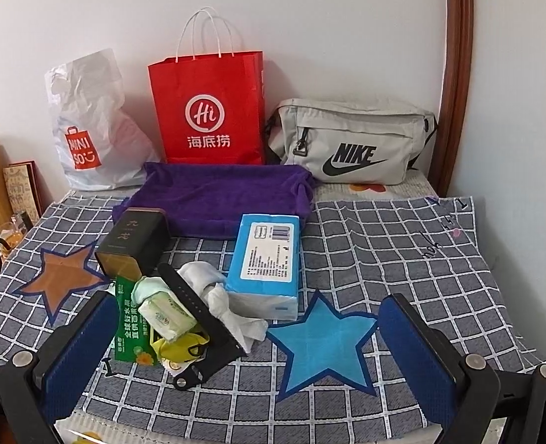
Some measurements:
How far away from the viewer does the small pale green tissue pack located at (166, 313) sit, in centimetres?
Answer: I'd estimate 32.1 cm.
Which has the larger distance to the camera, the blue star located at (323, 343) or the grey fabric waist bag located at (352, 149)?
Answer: The grey fabric waist bag is more distant.
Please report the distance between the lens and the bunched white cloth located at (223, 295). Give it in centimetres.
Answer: It's 35.2 cm away.
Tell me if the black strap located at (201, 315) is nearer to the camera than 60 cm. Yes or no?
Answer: Yes.
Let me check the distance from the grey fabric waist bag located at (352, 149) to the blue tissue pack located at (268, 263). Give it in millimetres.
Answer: ~351 mm
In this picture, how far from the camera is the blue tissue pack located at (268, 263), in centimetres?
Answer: 39.7 cm, roughly.
